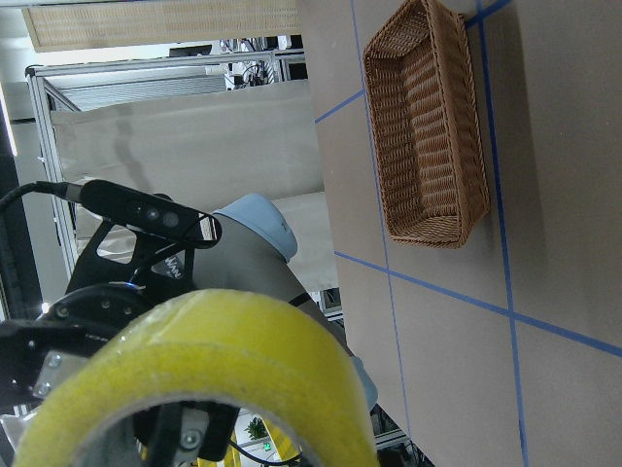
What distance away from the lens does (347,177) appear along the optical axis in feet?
3.765

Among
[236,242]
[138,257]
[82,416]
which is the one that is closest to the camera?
[82,416]

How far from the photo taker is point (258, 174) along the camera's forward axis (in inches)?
73.64

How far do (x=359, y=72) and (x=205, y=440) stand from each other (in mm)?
879

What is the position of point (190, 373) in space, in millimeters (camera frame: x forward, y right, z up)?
(115, -31, -36)

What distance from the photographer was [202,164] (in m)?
1.819

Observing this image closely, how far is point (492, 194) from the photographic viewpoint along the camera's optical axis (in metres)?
0.608

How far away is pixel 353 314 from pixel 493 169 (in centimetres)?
76.1

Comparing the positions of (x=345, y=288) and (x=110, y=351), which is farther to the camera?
(x=345, y=288)

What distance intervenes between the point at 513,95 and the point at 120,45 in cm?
157.5

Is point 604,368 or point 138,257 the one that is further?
point 604,368

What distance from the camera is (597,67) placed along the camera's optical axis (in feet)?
1.415

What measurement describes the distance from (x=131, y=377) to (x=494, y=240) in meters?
0.591

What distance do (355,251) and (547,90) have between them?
734mm

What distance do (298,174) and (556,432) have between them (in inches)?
57.97

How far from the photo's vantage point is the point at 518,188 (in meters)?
0.561

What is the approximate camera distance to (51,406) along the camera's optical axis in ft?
0.374

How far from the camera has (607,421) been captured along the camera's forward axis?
1.609 ft

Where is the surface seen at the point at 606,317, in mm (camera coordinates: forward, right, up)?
(468, 310, -90)

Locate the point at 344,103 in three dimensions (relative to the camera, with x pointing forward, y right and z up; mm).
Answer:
(1085, 80, 310)

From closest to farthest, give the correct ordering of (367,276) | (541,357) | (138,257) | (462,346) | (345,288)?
(138,257) < (541,357) < (462,346) < (367,276) < (345,288)

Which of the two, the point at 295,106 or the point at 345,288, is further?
the point at 295,106

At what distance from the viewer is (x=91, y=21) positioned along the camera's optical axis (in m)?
1.610
